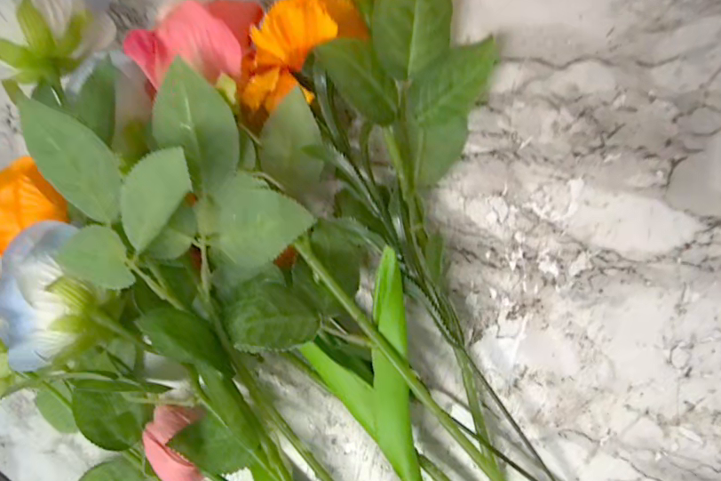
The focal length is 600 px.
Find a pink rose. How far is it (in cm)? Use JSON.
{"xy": [197, 36], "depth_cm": 27.7}
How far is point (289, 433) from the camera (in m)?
0.31
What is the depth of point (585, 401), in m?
0.27
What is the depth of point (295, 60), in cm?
28.8
